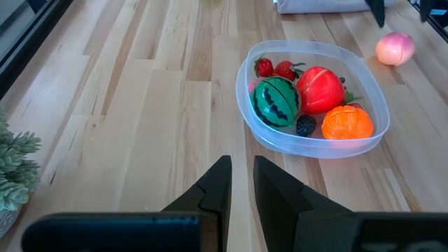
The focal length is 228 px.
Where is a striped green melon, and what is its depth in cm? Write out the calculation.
Pixel: (276, 103)
Edges: (269, 77), (281, 129)
Size in pixels = √((281 − 269)² + (129 − 77)²) = 53 px
True size ≈ 5.8 cm
Depth = focal length × true size ÷ size in pixels = 228 × 5.8 ÷ 53 = 25.0 cm
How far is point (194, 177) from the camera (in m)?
0.251
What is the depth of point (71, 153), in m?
0.257
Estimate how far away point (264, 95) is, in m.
0.236
